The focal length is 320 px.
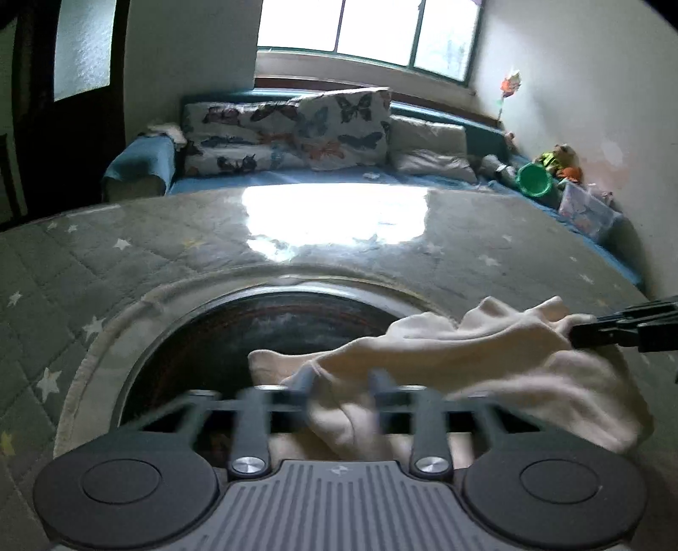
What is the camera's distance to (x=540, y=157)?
184.7cm

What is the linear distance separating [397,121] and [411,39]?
1325 mm

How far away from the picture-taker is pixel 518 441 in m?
0.062

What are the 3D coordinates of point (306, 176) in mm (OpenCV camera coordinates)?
(-160, -585, 1407)

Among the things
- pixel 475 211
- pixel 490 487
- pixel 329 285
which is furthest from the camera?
pixel 475 211

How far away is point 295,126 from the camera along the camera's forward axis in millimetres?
1471

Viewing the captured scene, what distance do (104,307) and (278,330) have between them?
0.156 metres

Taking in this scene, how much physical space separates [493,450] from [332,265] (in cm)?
24.9

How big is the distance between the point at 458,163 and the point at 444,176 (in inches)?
7.45

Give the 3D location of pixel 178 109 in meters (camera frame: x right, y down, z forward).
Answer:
(-0.930, -1.088, 1.389)

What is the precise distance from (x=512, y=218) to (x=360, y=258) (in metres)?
0.359

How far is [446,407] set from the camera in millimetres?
92

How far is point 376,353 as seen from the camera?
18.0 centimetres

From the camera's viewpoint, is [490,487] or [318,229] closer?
[490,487]

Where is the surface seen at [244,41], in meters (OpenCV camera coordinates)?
(-0.540, -1.460, 1.270)

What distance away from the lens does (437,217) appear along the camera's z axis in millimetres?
423

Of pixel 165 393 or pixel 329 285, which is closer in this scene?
pixel 165 393

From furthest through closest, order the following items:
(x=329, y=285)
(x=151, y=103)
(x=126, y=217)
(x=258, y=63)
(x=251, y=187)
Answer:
(x=258, y=63) → (x=151, y=103) → (x=251, y=187) → (x=126, y=217) → (x=329, y=285)

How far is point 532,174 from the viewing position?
177.7 cm

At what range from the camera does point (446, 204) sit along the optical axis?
0.473 metres

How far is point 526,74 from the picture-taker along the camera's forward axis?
177.6cm

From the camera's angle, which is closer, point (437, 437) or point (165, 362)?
point (437, 437)

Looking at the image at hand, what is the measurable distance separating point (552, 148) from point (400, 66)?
58.27 inches
